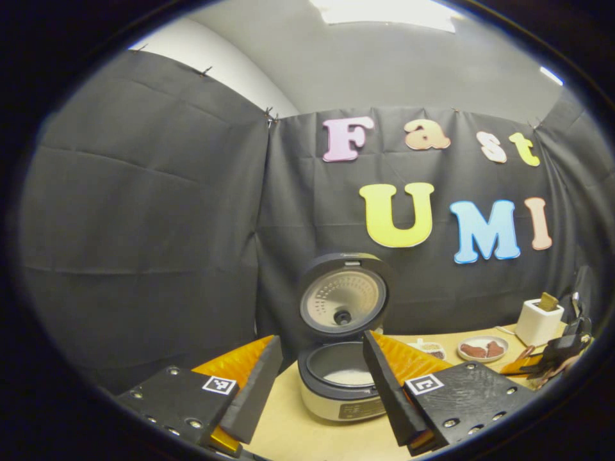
The real-world distance between the rice cooker at x=341, y=384 and the spot at pixel x=185, y=365 is approximately 66.3 centimeters.
Of the spot at pixel x=349, y=100 and the rice cooker at x=341, y=384, nearest the camera position is the rice cooker at x=341, y=384.
The estimated depth of the spot at pixel x=161, y=200 from the camera is 62.2 centimeters.
